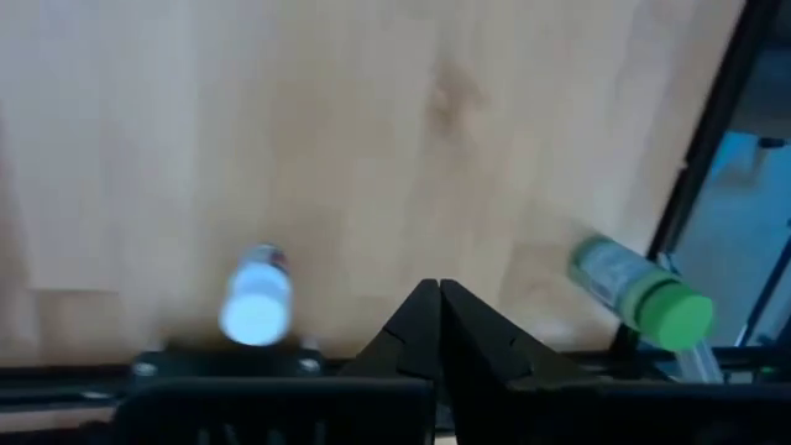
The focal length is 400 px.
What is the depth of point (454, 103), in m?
0.268
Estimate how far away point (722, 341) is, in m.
1.318
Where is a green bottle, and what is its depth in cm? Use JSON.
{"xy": [660, 308], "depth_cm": 26.4}
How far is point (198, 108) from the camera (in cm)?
23.2
